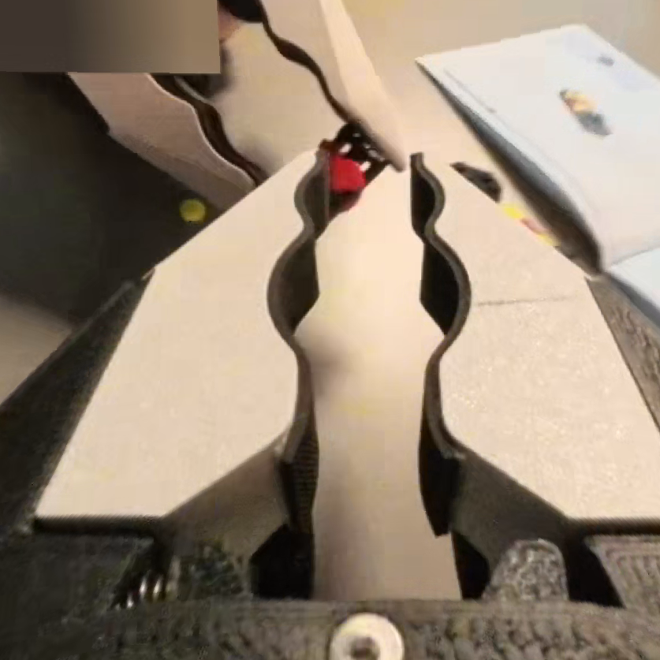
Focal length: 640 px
The range from the camera to point (137, 566) is 0.067 m.
Of point (117, 326) and point (525, 144), the one sitting further away is point (525, 144).
Measured from the camera, point (476, 405) is 0.078 m away.
The depth of point (494, 117) is 0.247 m.
Measured from the camera, point (309, 497) is 0.170 m away.
In camera coordinates, point (343, 311) has a depth of 0.203 m.
